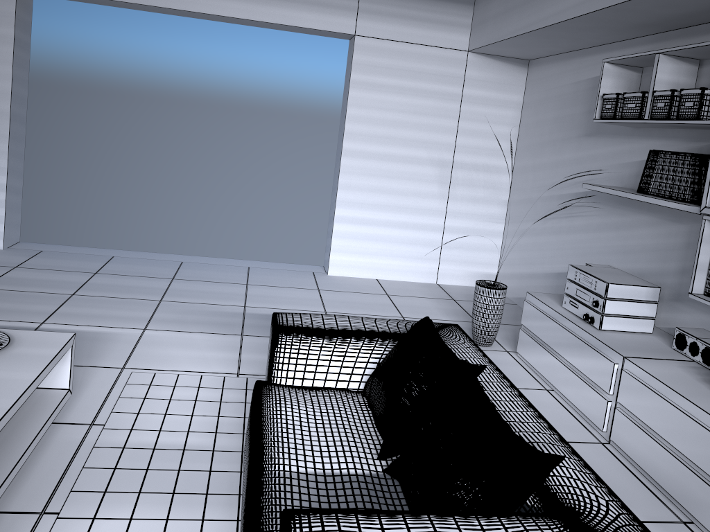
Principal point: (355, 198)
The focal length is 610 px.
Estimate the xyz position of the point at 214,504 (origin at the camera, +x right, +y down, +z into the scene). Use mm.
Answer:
(-507, 1109, 2209)

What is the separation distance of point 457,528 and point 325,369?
4.18 feet

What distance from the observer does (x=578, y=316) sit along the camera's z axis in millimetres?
3597

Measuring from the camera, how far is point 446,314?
4.94m

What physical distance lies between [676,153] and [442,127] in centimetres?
265

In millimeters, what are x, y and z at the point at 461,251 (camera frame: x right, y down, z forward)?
(1029, 513, 5909)

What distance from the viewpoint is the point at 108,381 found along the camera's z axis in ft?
10.1

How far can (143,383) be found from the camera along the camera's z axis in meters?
3.09

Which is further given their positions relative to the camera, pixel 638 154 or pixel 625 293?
pixel 638 154

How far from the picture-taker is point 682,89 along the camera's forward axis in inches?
124

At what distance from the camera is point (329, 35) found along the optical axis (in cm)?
571

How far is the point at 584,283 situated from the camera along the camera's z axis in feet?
11.7

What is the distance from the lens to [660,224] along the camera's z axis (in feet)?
12.1

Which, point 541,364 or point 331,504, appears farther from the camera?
point 541,364

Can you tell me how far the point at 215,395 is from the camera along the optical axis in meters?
3.06

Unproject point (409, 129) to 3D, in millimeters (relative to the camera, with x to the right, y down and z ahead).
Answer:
(506, -641, 5676)

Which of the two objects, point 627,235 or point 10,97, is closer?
point 627,235

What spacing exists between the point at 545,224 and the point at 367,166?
5.44 feet

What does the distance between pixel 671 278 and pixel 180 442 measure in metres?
2.79

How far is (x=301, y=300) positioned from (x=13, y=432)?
272 centimetres

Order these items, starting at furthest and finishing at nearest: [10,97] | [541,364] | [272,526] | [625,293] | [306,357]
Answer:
[10,97] → [541,364] → [625,293] → [306,357] → [272,526]

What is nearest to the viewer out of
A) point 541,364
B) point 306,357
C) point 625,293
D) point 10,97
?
point 306,357

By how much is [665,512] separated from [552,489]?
132 centimetres
